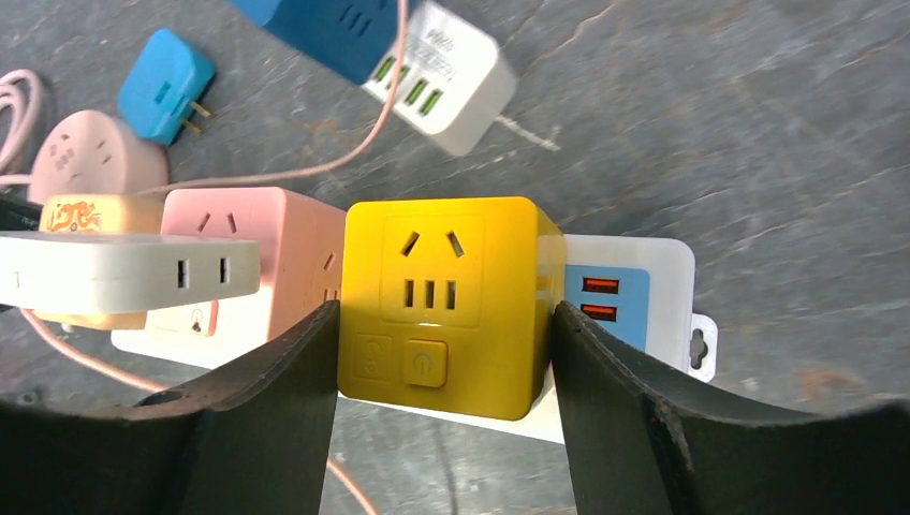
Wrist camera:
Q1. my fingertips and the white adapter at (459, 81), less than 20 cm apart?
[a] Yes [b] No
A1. [a]

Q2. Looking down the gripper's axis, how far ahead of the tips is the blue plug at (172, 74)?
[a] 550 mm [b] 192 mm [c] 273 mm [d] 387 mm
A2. [b]

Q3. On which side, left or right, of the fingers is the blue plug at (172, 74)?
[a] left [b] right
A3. [a]

